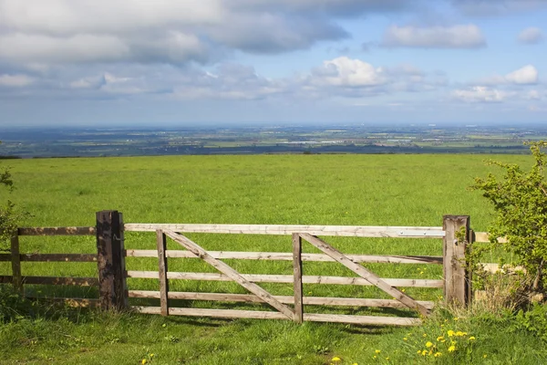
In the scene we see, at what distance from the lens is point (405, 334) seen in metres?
7.69

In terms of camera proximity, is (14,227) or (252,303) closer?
(14,227)

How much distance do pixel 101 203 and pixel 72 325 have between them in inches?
755

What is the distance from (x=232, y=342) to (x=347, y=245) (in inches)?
326

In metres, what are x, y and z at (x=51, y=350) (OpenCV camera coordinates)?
(-3.32, 2.51, 7.77)

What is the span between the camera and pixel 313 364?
727cm

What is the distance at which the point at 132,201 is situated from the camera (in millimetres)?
26969

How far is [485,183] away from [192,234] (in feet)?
38.8

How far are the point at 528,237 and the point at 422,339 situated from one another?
2.08 meters

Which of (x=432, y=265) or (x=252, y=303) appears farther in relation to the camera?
(x=432, y=265)

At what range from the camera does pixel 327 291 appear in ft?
36.2

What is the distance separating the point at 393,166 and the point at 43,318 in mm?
44419

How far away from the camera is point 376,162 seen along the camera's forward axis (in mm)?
56688

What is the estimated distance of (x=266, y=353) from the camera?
24.7ft

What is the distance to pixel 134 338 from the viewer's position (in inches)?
327

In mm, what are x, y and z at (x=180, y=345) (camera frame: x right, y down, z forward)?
(-1432, 2493, 7973)

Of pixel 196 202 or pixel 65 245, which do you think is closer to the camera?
pixel 65 245

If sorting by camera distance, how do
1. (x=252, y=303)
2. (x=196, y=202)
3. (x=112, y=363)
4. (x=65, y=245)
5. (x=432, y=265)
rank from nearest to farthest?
(x=112, y=363)
(x=252, y=303)
(x=432, y=265)
(x=65, y=245)
(x=196, y=202)

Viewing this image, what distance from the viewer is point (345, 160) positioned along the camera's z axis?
60.8 meters

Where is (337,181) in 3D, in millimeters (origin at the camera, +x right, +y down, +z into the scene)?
(4458, -95, 36094)

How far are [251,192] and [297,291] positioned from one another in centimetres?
2121

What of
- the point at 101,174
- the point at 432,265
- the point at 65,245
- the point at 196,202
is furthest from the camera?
the point at 101,174

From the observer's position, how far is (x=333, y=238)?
17.1 metres
